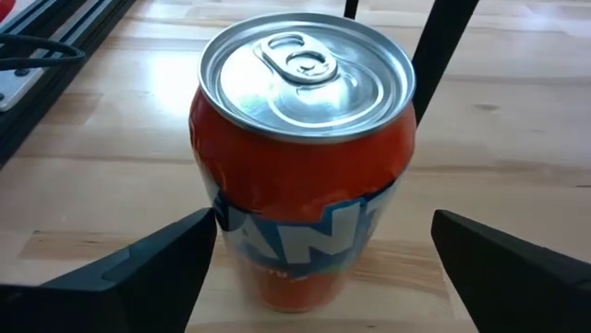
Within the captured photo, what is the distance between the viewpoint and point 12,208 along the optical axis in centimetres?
18.3

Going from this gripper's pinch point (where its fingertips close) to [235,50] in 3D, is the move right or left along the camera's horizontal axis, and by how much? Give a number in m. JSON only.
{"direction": "left", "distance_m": 0.029}

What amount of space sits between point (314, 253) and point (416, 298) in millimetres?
97

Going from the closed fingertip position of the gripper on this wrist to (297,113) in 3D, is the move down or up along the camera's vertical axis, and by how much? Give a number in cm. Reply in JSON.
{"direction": "up", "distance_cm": 3.3}

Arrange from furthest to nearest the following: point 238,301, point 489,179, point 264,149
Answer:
point 489,179, point 238,301, point 264,149

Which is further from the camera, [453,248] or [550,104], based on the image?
[550,104]

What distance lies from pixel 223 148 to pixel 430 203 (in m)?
0.161

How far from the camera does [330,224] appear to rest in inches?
3.29

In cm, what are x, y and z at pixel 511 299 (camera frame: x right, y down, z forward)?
(5.3, 3.2, 7.3)

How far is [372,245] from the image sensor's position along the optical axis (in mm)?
177

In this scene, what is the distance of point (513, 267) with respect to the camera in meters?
0.072

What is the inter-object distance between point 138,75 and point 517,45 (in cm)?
39.5

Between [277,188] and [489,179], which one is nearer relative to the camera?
[277,188]

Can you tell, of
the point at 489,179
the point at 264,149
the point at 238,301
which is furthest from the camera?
the point at 489,179

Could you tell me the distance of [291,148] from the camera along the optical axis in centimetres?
7.4

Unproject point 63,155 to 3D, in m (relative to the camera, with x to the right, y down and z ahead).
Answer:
(-0.166, -0.010, 0.210)

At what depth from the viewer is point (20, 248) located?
0.168 m

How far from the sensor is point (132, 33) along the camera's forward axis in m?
0.314

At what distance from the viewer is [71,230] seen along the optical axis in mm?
176

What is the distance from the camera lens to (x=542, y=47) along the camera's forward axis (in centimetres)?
32.5

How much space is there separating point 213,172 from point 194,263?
0.094 feet

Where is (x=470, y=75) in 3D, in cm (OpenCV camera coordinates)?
(16.7, -9.1, 28.8)

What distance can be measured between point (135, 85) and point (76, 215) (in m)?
0.129

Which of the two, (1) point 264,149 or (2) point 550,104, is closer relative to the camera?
(1) point 264,149

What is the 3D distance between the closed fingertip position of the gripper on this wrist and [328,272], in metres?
0.019

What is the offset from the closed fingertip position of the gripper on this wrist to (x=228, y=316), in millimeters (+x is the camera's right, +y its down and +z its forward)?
(-45, 56, 41)

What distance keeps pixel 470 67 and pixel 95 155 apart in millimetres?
341
